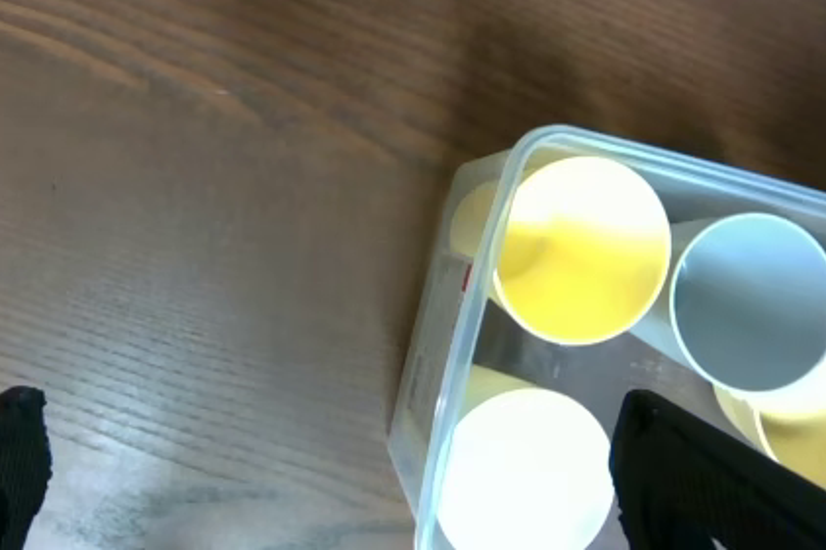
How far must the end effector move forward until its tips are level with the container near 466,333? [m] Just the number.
0.124
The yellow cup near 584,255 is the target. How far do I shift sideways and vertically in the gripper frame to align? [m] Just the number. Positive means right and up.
[0.126, -0.086]
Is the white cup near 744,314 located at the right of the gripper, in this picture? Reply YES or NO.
YES
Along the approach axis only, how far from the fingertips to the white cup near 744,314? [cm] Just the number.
17.2
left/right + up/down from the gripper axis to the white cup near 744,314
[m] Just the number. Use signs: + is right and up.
[0.199, -0.107]
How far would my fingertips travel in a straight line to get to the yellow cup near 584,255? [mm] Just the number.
245
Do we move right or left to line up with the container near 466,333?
right
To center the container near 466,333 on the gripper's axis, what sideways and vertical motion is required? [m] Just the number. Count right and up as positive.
[0.055, -0.080]
